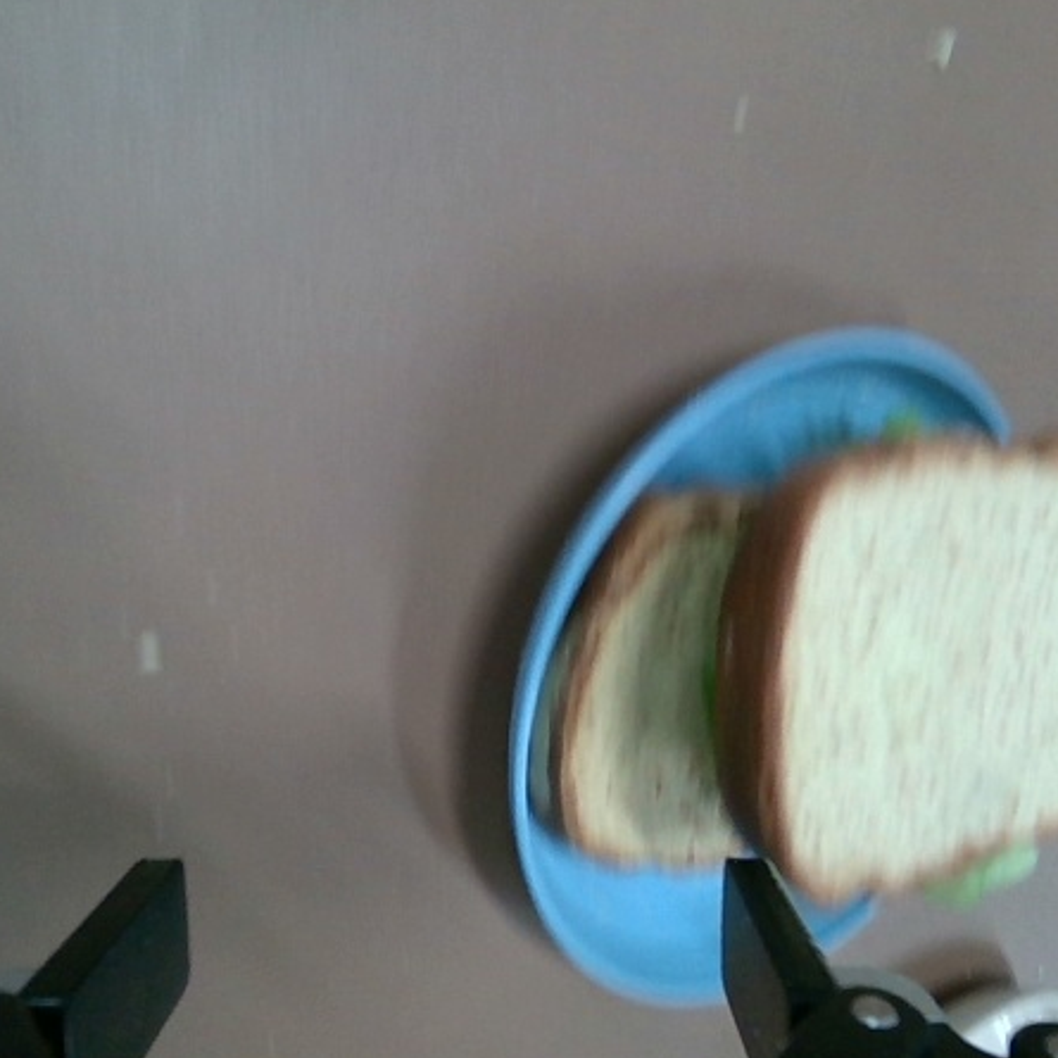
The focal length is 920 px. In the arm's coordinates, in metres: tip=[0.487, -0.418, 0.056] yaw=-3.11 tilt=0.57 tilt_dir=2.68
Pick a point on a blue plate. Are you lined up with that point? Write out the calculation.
Blue plate: pixel (640, 930)
Where the gripper would land: (336, 717)
Error right in the image: about 0.077 m
Error up in the image: about -0.084 m
Image right, in the arm's axes = (cos(yaw), sin(yaw)) = (cos(-3.11), sin(-3.11)) = (-1.000, -0.032)
Image up, in the arm's axes = (-sin(yaw), cos(yaw)) = (0.032, -1.000)
Move = error right * image right + error up * image up = 0.077 * (-1.000, -0.032) + (-0.084) * (0.032, -1.000) = (-0.080, 0.082) m
Goal = tip + move = (0.487, -0.418) + (-0.080, 0.082) = (0.407, -0.336) m
Length of the move = sqrt((-0.080)^2 + 0.082^2) = 0.115 m
Lined up (within 0.02 m)? 0.115 >= 0.02, so no
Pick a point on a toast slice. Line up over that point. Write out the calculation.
Toast slice: pixel (911, 628)
Where the gripper would land: (336, 717)
Error right in the image: about 0.129 m
Error up in the image: about 0.014 m
Image right, in the arm's axes = (cos(yaw), sin(yaw)) = (cos(-3.11), sin(-3.11)) = (-1.000, -0.032)
Image up, in the arm's axes = (-sin(yaw), cos(yaw)) = (0.032, -1.000)
Move = error right * image right + error up * image up = 0.129 * (-1.000, -0.032) + 0.014 * (0.032, -1.000) = (-0.129, -0.018) m
Goal = tip + move = (0.487, -0.418) + (-0.129, -0.018) = (0.358, -0.436) m
Length of the move = sqrt((-0.129)^2 + (-0.018)^2) = 0.130 m
Already lined up (within 0.02 m)? 0.130 >= 0.02, so no
